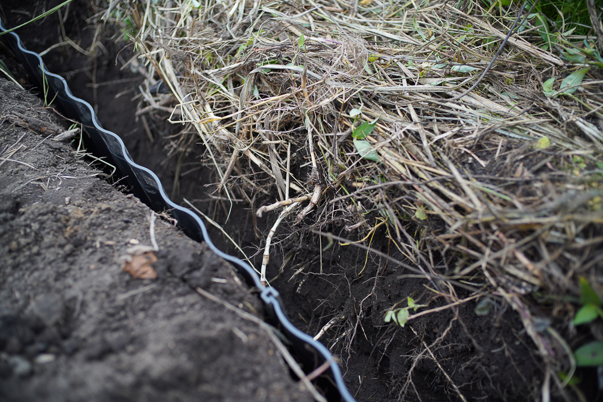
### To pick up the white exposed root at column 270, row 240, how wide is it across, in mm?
8 millimetres

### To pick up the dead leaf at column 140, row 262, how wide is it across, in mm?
41 millimetres

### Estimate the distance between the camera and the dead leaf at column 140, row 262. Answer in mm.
419 millimetres

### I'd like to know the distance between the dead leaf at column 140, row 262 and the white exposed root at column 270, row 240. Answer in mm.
176 millimetres

